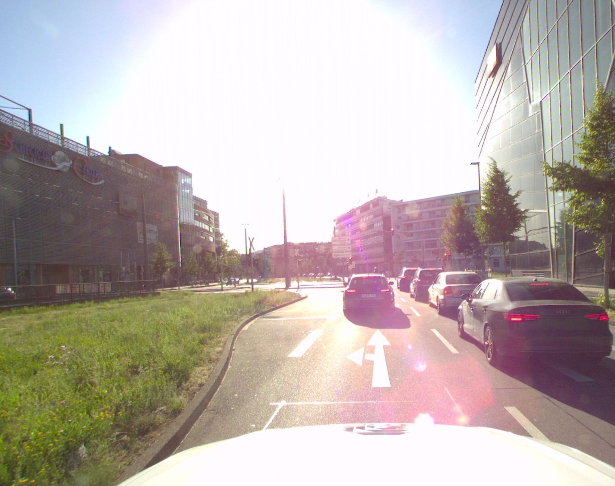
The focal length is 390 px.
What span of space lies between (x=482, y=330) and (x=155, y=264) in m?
72.1

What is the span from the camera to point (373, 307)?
12.9 meters

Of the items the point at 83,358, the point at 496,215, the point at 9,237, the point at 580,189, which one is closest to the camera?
the point at 83,358

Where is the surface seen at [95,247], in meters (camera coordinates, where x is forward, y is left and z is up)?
(71.21, 33.89, -1.06)

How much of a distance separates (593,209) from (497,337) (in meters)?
7.88

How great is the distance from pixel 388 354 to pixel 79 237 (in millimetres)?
70841

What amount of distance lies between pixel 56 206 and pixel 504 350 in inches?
2772

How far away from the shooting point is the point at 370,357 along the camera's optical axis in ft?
22.0

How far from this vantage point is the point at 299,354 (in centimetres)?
716

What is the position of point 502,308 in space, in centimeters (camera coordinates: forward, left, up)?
(551, -297, -97)

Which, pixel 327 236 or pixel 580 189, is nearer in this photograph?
pixel 580 189

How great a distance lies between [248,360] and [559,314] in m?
5.13

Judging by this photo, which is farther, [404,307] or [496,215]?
[496,215]

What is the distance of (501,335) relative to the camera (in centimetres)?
541

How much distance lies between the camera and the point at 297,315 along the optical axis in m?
14.1

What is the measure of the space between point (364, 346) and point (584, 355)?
3.90m

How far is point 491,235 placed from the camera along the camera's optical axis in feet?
66.3

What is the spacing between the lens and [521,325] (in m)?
5.21

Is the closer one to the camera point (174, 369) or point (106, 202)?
point (174, 369)

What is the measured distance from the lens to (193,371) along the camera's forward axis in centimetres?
608

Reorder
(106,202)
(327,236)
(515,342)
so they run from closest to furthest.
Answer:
(515,342), (327,236), (106,202)

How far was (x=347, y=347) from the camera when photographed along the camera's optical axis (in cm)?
759

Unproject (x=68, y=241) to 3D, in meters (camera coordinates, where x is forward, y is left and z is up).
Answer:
(65.35, 34.66, -0.18)
